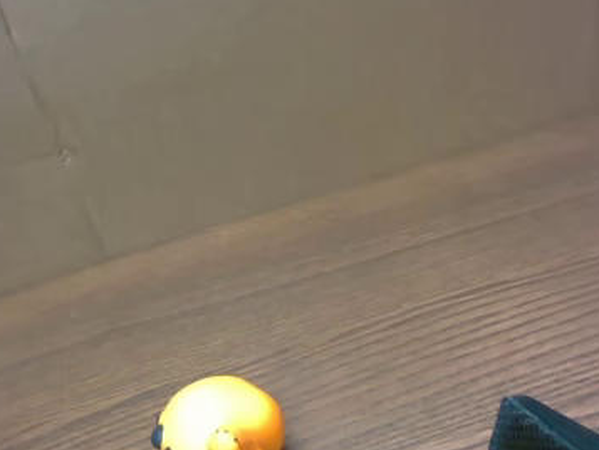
The spot at pixel (185,20) is at a depth of 54.0 centimeters.
The spot at pixel (240,145) is at a depth of 60.5 centimeters.
The spot at pixel (4,98) is at a depth of 52.4 centimeters.
The spot at pixel (489,328) is at a depth of 38.6 centimeters.
The spot at pixel (566,14) is at a depth of 63.5 centimeters.
The spot at pixel (551,291) is at a depth of 40.8 centimeters.
By my estimate, the spot at pixel (403,103) is 63.3 centimeters from the camera.
